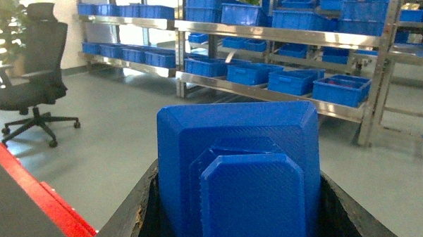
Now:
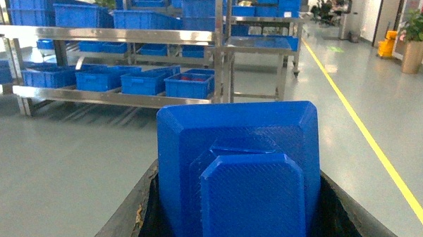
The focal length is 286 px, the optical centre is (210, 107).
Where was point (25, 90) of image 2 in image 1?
[185, 75]
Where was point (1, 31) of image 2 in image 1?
[176, 25]
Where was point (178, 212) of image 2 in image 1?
on the gripper
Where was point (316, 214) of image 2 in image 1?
on the gripper
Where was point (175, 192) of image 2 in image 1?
on the gripper
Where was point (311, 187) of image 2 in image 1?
on the gripper
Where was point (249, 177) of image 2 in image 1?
on the gripper
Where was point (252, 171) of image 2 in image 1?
on the gripper
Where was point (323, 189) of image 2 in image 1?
on the gripper
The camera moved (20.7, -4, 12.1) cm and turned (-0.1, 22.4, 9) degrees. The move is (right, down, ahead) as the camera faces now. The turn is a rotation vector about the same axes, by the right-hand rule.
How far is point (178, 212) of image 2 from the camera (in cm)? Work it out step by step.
Same point in image 1: it moves with the camera, so can't triangulate
Depth: about 7.3 cm
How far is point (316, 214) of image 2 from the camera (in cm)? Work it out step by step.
Same point in image 1: it moves with the camera, so can't triangulate
Depth: about 7.9 cm
